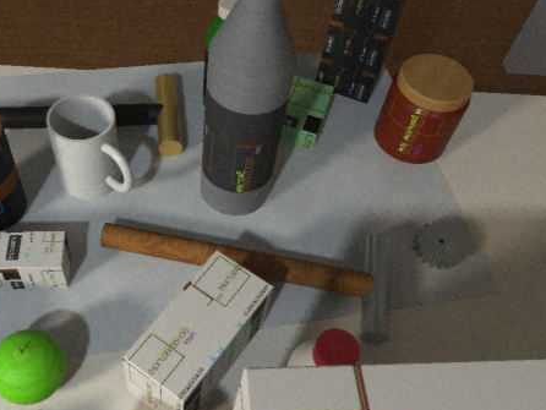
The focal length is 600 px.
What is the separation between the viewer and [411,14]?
249.3cm

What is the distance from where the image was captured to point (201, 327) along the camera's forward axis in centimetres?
47.5

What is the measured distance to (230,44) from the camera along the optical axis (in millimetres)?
485

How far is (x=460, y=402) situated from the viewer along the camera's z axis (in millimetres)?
252

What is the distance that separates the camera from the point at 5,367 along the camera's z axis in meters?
0.453

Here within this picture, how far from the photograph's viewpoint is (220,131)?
54.8 cm

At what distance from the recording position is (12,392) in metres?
0.453
